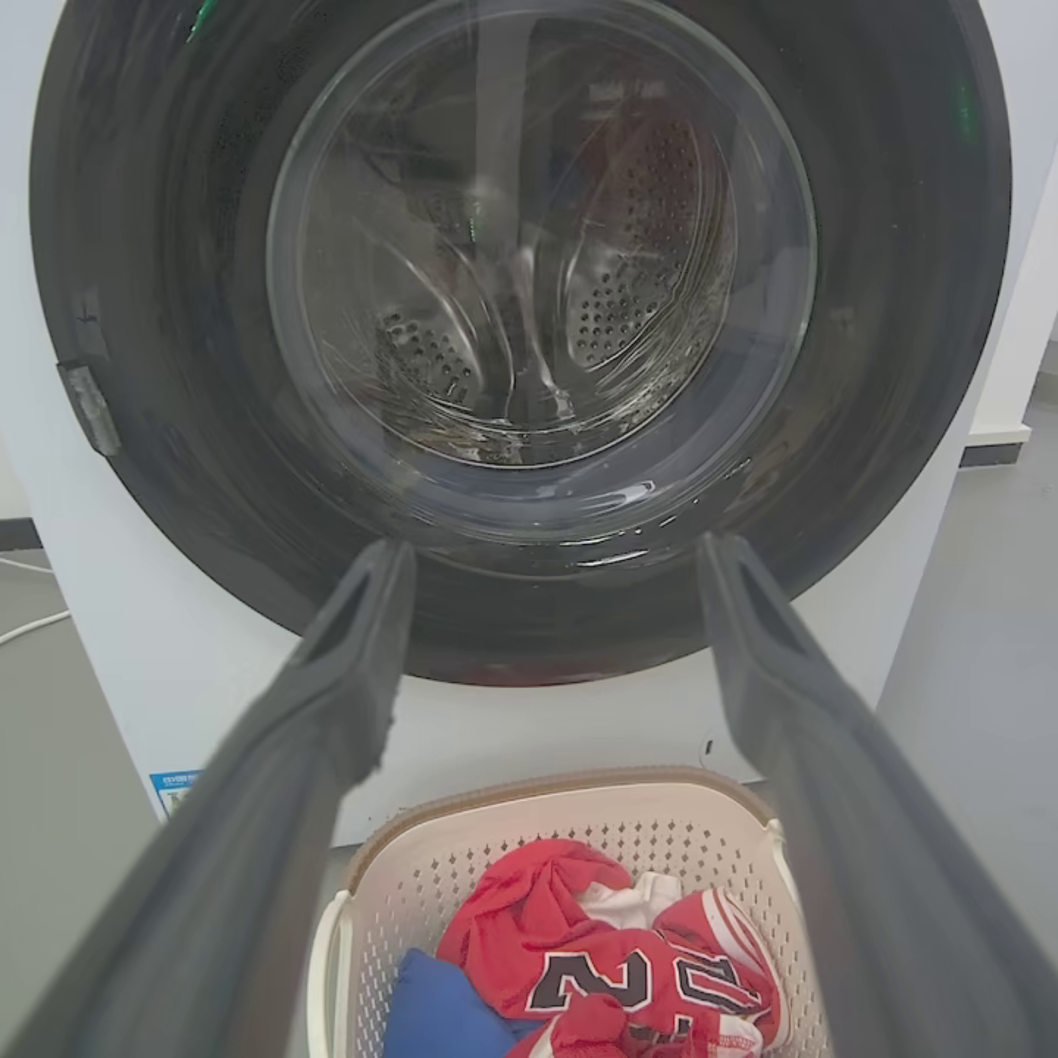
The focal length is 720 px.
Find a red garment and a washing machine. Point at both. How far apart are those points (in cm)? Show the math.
Red garment: pixel (682, 972), depth ≈ 46.1 cm
Washing machine: pixel (498, 281), depth ≈ 43.5 cm
Difference across the image ≈ 45.1 cm
Depth difference = 46.1 − 43.5 = 2.6 cm
Straight-line distance = √(difference across the image² + depth difference²) = √(45.1² + 2.6²) = 45.2 cm
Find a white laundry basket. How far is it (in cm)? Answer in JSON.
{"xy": [675, 820], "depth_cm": 54.8}
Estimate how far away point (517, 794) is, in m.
0.522
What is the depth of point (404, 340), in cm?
44.1
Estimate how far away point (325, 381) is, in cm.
43.0
